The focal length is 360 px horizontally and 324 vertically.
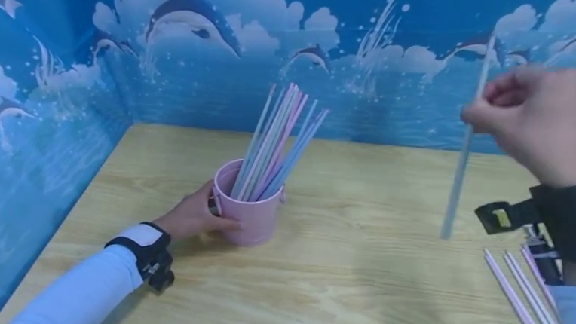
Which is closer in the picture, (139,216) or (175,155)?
(139,216)

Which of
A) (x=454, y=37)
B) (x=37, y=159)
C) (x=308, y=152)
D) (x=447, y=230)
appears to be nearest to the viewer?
(x=447, y=230)

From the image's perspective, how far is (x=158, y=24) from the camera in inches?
21.82

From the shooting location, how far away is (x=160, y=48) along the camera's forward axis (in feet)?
1.948

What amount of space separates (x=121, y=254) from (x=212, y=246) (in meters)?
0.171

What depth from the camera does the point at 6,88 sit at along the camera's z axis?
17.22 inches

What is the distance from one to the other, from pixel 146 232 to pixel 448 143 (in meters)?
0.597

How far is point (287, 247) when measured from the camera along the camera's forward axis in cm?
53.3

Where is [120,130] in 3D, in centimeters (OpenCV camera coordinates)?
(-34.2, -7.4, 69.3)

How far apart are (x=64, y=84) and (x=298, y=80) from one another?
37.7cm

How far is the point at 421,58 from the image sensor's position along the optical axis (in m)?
0.584

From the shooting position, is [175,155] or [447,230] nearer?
[447,230]

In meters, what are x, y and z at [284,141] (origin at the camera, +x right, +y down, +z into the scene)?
(-0.006, -0.029, 0.484)

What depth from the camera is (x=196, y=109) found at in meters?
0.708

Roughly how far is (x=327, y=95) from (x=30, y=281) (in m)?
0.560

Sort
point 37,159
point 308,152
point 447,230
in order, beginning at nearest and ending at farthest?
point 447,230, point 37,159, point 308,152

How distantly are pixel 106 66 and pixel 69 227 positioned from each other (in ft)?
1.035

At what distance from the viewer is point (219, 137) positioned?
788mm

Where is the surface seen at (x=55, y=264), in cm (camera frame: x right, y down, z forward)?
(-32.9, 16.1, 44.9)

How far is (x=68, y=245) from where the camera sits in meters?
0.481

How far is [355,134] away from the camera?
2.368 ft

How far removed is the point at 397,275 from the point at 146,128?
562mm

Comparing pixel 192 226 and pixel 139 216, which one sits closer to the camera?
pixel 192 226
